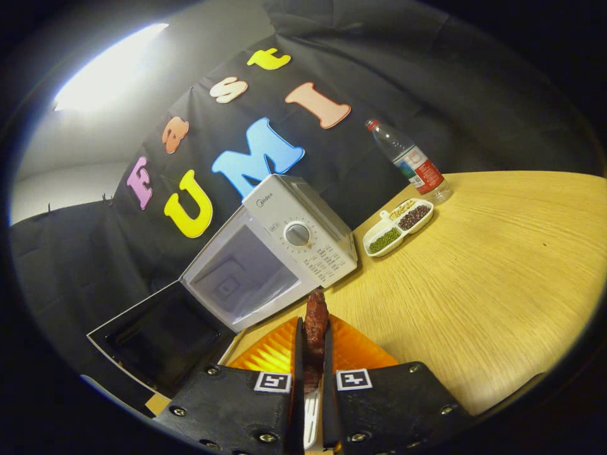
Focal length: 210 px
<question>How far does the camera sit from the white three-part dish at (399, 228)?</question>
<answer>That's 32.5cm.</answer>
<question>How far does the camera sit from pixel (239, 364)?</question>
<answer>That's 7.6cm.</answer>
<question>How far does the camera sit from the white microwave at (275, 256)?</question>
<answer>That's 39.0cm.</answer>
